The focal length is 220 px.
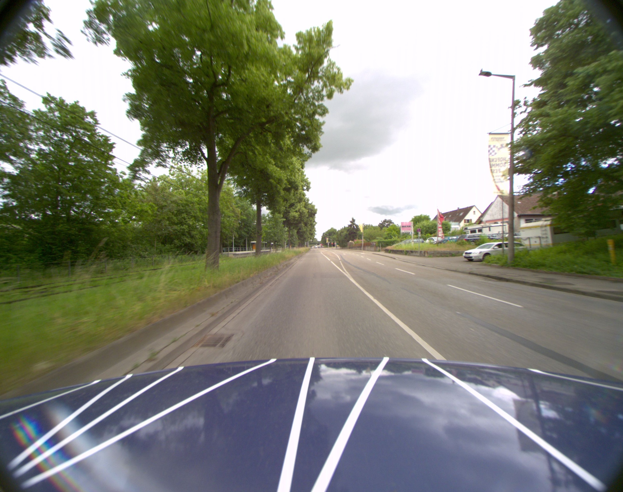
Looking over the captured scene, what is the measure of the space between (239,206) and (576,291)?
2265 inches

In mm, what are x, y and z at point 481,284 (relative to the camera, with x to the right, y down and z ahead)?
(6820, 1473, 8849)

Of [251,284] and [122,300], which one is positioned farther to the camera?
[251,284]

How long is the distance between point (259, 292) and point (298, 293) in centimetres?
145

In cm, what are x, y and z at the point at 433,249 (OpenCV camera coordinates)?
(1332, 11, 2418)

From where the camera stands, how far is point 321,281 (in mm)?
10030

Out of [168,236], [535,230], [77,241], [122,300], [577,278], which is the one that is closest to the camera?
[122,300]

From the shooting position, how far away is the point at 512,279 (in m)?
9.40

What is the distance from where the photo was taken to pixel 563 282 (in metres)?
8.41

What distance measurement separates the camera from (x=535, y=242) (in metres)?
17.8

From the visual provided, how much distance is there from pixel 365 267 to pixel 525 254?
29.9ft

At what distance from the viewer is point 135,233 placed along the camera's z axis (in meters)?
23.3

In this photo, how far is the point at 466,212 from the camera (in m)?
69.4

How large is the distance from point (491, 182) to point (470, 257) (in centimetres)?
634

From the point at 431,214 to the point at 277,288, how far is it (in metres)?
83.8

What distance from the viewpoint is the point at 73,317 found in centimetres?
374

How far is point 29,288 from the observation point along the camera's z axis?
11.4 meters

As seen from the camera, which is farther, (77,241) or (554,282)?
(77,241)

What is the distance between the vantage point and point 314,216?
34.9 m

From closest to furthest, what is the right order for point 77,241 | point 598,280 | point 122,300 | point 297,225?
point 122,300
point 598,280
point 77,241
point 297,225

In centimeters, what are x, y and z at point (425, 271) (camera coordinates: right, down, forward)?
(674, 138, 1311)

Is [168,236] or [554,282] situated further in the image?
[168,236]

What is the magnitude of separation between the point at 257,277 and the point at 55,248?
1586 cm
